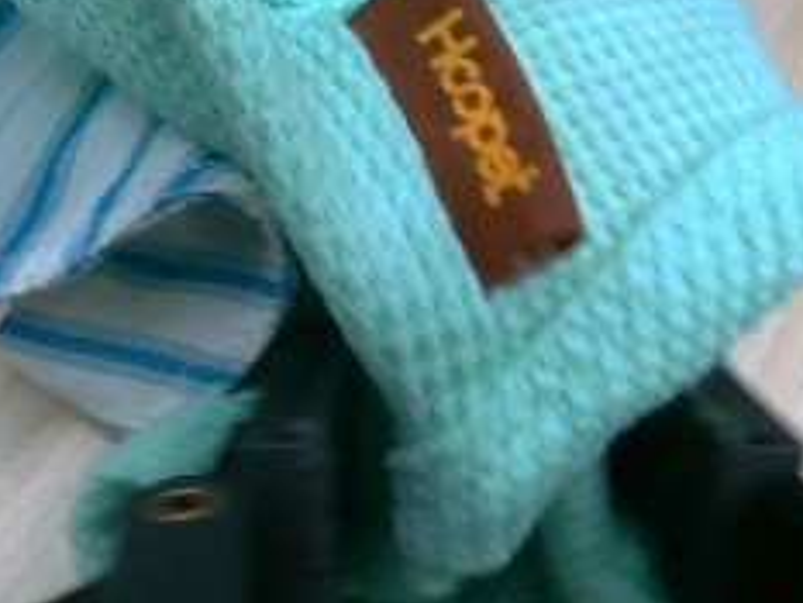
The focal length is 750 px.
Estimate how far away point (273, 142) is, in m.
0.07
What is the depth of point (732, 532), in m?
0.07
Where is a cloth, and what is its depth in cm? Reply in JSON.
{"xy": [198, 5], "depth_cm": 6.9}
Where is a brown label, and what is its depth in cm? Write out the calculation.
Pixel: (429, 32)
Edges: (421, 143), (529, 88)
Span in pixels = √((529 − 421)² + (143 − 88)²) = 121 px
Actual span ≈ 1.1 cm
Distance = focal length × actual span ÷ span in pixels = 750 × 1.1 ÷ 121 = 6.8 cm
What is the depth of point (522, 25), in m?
0.07
